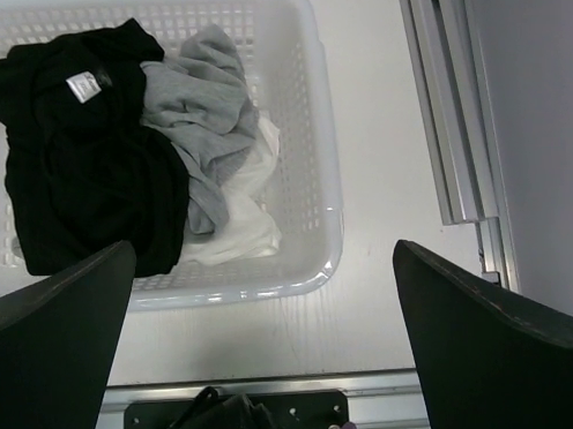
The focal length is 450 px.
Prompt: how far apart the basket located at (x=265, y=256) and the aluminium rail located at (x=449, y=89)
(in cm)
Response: 26 cm

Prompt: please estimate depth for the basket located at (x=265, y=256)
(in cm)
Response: 43 cm

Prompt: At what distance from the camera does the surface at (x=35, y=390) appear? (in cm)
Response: 9 cm

